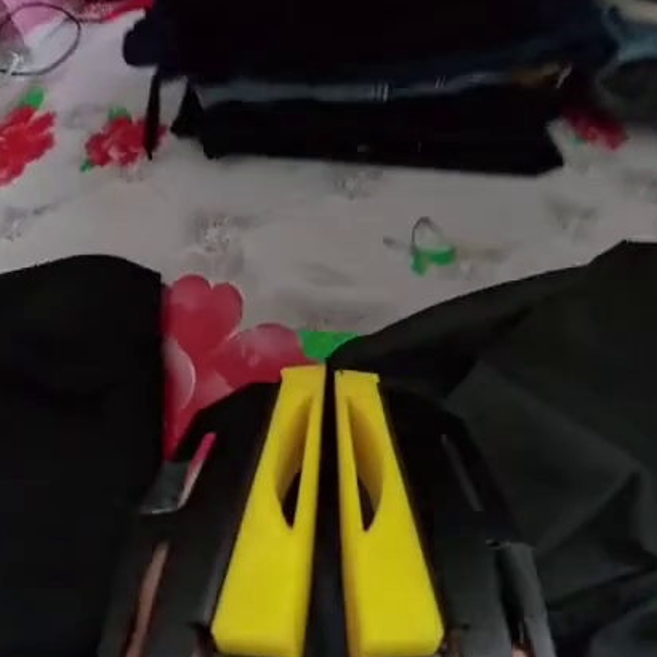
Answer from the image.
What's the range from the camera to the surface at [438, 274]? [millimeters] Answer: 321
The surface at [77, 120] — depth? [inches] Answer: 16.0
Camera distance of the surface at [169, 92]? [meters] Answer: 0.417
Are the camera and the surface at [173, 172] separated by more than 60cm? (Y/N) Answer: N
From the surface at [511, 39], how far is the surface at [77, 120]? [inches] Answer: 16.3
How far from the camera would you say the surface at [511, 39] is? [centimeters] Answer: 28.7
